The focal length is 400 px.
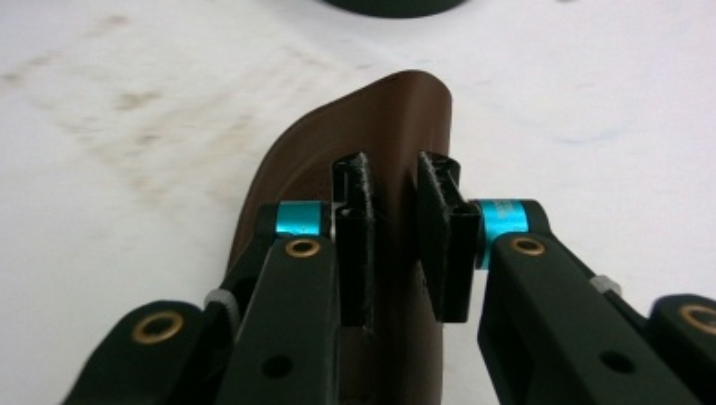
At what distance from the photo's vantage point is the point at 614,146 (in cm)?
20.7

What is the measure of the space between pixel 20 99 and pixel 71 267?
0.379 feet

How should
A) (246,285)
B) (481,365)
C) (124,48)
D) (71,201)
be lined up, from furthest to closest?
1. (124,48)
2. (71,201)
3. (481,365)
4. (246,285)

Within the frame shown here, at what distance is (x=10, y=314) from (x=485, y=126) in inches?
8.97

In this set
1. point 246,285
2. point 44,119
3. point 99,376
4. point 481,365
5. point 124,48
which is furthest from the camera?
point 124,48

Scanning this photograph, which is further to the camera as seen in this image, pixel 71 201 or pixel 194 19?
pixel 194 19

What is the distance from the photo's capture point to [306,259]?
74mm

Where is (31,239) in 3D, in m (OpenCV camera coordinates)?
(-0.141, 0.016, 0.170)

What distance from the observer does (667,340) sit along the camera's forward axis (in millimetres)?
60

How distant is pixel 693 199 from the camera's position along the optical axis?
0.192 metres

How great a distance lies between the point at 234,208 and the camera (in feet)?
0.589

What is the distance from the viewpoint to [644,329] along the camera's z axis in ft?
0.211

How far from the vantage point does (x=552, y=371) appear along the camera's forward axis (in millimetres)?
55

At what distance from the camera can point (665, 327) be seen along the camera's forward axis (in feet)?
0.198

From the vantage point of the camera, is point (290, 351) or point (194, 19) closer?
point (290, 351)

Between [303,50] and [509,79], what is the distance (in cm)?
12.2

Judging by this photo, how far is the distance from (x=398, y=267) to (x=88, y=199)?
156 millimetres

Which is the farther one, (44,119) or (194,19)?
(194,19)

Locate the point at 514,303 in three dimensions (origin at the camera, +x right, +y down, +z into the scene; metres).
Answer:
(0.027, 0.018, 0.068)

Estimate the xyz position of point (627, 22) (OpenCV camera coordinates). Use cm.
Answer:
(18.1, -12.0, 26.4)

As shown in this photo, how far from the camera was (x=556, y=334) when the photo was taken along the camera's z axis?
0.056 metres

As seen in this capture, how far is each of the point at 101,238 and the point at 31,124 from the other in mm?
87

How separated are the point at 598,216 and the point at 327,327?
6.84 inches
